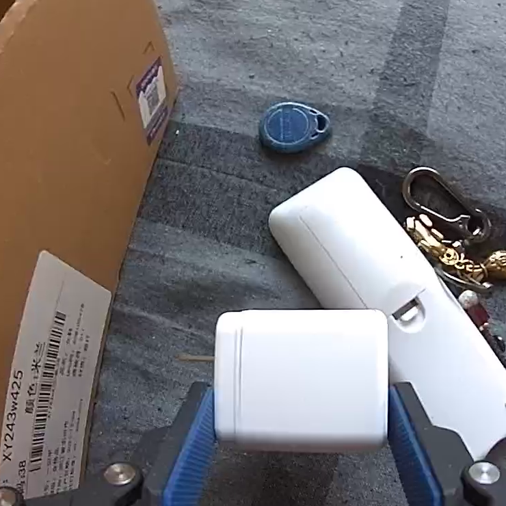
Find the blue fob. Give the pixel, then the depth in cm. (295,127), 18.6 cm
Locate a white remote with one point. (379,281)
